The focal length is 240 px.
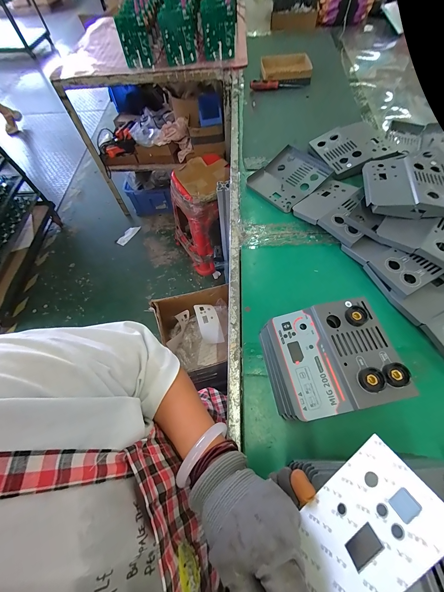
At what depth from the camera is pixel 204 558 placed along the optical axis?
0.224 metres

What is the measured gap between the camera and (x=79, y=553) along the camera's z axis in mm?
154

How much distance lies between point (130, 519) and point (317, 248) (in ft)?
1.730

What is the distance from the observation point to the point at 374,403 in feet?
1.022

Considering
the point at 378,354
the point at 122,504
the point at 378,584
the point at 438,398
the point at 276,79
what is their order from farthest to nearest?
1. the point at 276,79
2. the point at 438,398
3. the point at 378,354
4. the point at 122,504
5. the point at 378,584

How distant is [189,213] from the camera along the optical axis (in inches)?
45.35

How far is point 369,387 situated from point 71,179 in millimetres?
2384

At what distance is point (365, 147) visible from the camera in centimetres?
61.9

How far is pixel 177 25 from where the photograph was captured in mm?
966

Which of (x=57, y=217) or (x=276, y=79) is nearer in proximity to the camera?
(x=276, y=79)

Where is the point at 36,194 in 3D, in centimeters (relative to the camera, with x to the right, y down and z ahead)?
(-122.3, -67.1, 155.3)

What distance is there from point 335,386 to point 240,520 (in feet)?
0.708

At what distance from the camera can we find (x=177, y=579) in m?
0.179

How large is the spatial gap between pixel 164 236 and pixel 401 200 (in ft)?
4.491

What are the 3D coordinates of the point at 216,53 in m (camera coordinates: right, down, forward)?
(-0.024, -1.029, 1.001)

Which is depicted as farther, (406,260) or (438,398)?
(406,260)

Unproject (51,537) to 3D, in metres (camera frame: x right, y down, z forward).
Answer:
(-0.107, 0.152, 0.148)

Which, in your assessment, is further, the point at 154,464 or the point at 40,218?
the point at 40,218

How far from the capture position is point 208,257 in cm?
132.5

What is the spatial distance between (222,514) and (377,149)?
2.639ft

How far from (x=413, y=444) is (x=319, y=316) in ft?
0.746

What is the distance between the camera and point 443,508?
146 millimetres

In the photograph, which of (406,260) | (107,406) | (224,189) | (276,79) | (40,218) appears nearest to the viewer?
(107,406)
